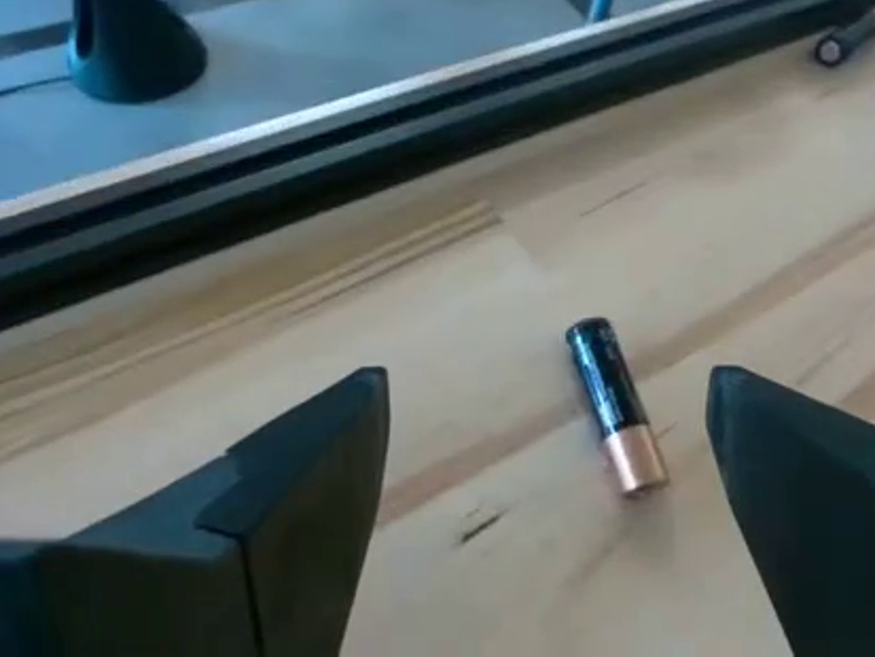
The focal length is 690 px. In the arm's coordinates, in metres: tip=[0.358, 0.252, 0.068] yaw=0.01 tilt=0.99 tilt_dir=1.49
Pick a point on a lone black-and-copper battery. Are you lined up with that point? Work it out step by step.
Lone black-and-copper battery: pixel (611, 405)
Where the gripper would land if it went straight down: (500, 537)
Offset right in the picture ≈ 0.028 m
Offset up in the picture ≈ 0.032 m
Picture right, in the arm's axes = (cos(yaw), sin(yaw)) = (cos(0.01), sin(0.01)) = (1.000, 0.010)
Picture up, in the arm's axes = (-sin(yaw), cos(yaw)) = (-0.010, 1.000)
Move = offset right * picture right + offset up * picture up = 0.028 * (1.000, 0.010) + 0.032 * (-0.010, 1.000) = (0.028, 0.032) m
New position = tip + move = (0.358, 0.252) + (0.028, 0.032) = (0.386, 0.284) m
Length of the move = sqrt(0.028^2 + 0.032^2) = 0.043 m
Lined up (within 0.02 m)? 0.043 >= 0.02, so no
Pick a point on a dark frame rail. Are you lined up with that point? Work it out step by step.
Dark frame rail: pixel (344, 107)
Where the gripper would land if it went straight down: (500, 537)
Offset right in the picture ≈ -0.053 m
Offset up in the picture ≈ 0.125 m
Picture right, in the arm's axes = (cos(yaw), sin(yaw)) = (cos(0.01), sin(0.01)) = (1.000, 0.010)
Picture up, in the arm's axes = (-sin(yaw), cos(yaw)) = (-0.010, 1.000)
Move = offset right * picture right + offset up * picture up = -0.053 * (1.000, 0.010) + 0.125 * (-0.010, 1.000) = (-0.054, 0.124) m
New position = tip + move = (0.358, 0.252) + (-0.054, 0.124) = (0.304, 0.376) m
Length of the move = sqrt((-0.054)^2 + 0.124^2) = 0.135 m
Lined up (within 0.02 m)? 0.135 >= 0.02, so no
